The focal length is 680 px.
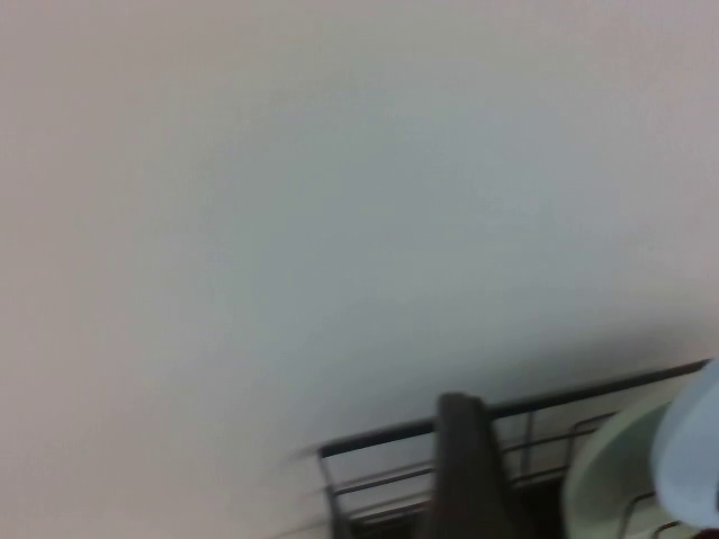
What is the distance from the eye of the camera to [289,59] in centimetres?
24.4

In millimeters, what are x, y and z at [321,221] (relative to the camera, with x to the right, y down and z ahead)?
(-16, -20, 281)

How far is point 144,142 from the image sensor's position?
9.85 inches

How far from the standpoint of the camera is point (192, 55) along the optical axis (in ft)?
0.779

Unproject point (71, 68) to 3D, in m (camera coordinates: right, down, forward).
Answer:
(-0.097, -0.068, 0.232)

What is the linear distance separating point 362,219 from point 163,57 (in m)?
0.098

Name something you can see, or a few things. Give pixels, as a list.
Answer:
- blue plate (691, 461)

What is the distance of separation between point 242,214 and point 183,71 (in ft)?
0.193

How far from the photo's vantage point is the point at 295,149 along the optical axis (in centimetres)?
26.2

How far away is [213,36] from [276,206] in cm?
6.8

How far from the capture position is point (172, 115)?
0.247 m

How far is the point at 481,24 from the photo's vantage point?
9.89 inches

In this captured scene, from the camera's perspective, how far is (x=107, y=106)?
0.241 m

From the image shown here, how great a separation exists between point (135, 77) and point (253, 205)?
2.50 inches

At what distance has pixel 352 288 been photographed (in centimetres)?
30.3
